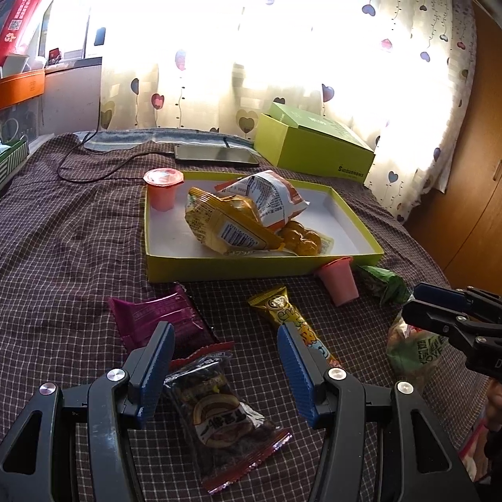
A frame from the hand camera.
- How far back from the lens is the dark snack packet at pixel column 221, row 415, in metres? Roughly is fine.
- 0.13 metres.
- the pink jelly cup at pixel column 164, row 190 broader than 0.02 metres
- Yes.
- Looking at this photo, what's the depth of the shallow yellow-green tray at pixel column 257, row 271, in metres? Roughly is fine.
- 0.23 metres.
